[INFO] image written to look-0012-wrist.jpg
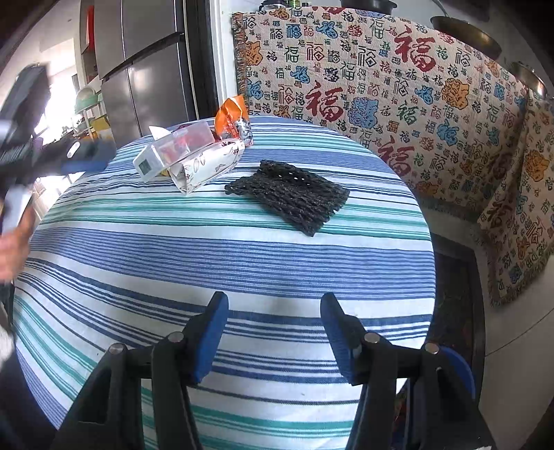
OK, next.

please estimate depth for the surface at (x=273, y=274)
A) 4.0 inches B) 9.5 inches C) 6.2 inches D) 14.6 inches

C

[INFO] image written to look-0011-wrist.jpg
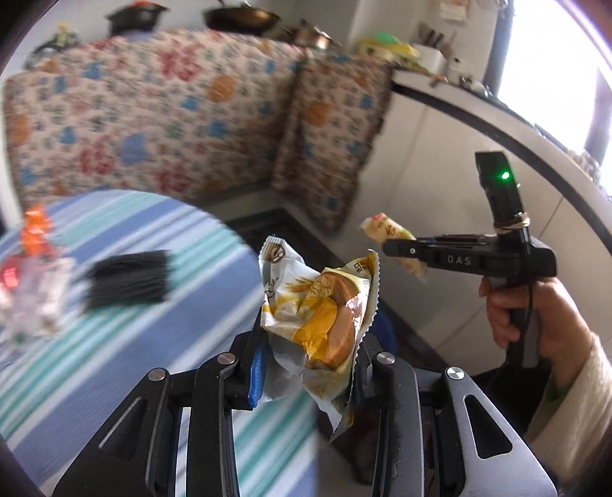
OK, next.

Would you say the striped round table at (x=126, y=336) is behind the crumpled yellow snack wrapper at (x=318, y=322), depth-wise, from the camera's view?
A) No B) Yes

B

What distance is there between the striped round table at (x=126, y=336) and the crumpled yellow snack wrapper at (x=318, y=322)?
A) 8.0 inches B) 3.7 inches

A

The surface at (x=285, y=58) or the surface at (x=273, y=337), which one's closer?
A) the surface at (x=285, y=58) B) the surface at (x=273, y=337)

B

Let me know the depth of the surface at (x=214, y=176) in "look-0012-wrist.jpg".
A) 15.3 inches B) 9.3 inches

B

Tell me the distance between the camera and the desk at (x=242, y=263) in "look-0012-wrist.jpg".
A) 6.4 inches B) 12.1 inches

A

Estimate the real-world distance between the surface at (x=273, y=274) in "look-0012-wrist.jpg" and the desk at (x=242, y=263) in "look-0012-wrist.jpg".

1.0 inches.

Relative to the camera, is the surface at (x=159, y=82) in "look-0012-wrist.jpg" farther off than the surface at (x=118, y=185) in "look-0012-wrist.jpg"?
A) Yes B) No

A

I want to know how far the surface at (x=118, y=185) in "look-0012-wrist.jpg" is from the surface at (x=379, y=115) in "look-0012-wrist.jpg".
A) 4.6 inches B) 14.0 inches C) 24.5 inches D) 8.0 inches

C

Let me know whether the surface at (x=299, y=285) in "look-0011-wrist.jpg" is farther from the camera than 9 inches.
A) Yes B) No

B

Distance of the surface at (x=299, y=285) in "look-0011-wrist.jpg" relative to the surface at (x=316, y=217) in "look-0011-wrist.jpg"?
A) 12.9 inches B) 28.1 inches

B

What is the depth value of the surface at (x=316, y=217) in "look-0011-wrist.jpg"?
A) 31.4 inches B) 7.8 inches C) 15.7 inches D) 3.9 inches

A

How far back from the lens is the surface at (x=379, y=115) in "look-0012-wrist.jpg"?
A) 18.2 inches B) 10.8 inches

A

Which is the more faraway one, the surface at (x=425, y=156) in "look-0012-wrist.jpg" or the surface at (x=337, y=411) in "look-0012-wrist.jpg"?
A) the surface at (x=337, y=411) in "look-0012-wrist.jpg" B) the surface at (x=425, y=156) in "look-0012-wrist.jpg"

B

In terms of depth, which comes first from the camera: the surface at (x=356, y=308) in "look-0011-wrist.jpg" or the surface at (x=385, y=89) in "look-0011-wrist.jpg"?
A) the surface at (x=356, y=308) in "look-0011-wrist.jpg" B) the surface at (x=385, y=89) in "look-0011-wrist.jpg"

A

